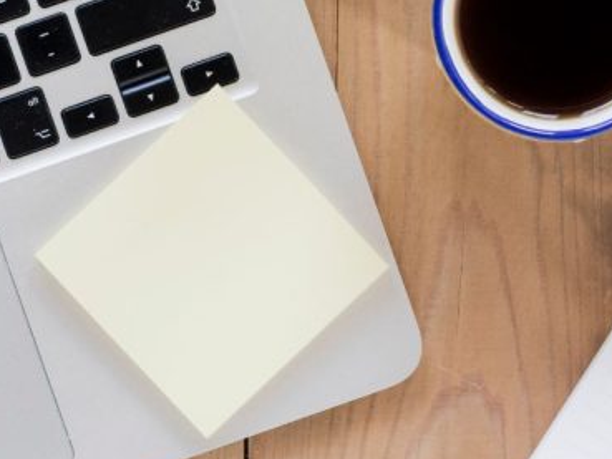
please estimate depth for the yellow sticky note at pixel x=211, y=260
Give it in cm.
52.3
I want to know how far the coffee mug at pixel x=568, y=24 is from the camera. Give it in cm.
50.9
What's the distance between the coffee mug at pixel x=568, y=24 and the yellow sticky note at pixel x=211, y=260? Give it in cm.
13.3
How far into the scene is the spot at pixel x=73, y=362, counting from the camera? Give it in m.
0.524
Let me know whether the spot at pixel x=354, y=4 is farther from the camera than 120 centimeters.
Nope
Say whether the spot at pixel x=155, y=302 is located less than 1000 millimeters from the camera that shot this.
Yep
